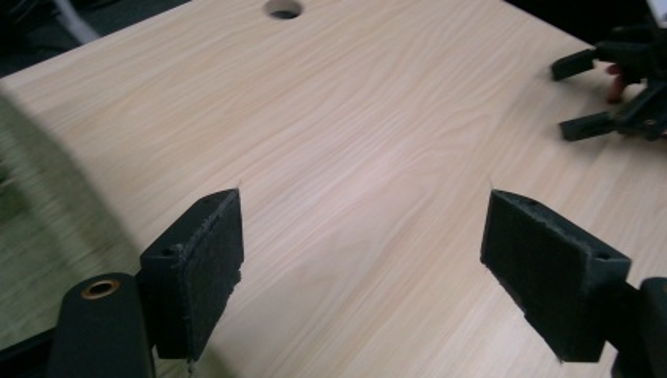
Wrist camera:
- Pixel 287,347 and pixel 136,199: which is further from the camera?
- Pixel 136,199
- Pixel 378,328 and pixel 359,155: which is further from the camera?
- Pixel 359,155
- Distance of pixel 129,203 from camera < 39 centimeters?
- Yes
- what is distance of pixel 272,243 to the camera
Report lengths in cm. Round it.
- Approx. 26 centimeters
- What's the straight distance from pixel 287,347 over to pixel 378,328, in cm? Round it.
- Approx. 6 centimeters
- What depth does the camera see pixel 148,148 at, in cm? Round it.
- Approx. 30 centimeters
